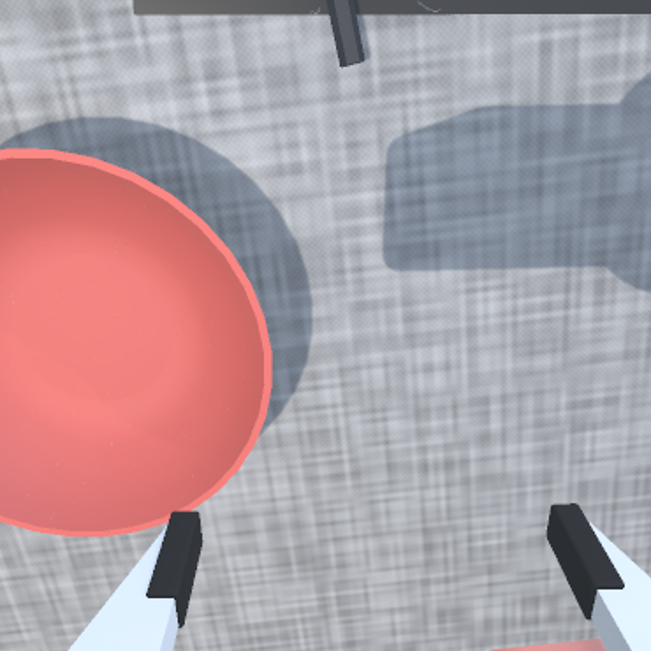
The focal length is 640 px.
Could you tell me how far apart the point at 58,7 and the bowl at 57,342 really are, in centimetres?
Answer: 13 centimetres
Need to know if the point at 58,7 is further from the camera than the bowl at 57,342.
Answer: No
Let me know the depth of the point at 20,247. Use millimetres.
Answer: 265 millimetres
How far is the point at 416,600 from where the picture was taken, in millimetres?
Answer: 344 millimetres
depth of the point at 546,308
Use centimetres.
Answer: 29 centimetres
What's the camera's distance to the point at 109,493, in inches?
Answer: 11 inches
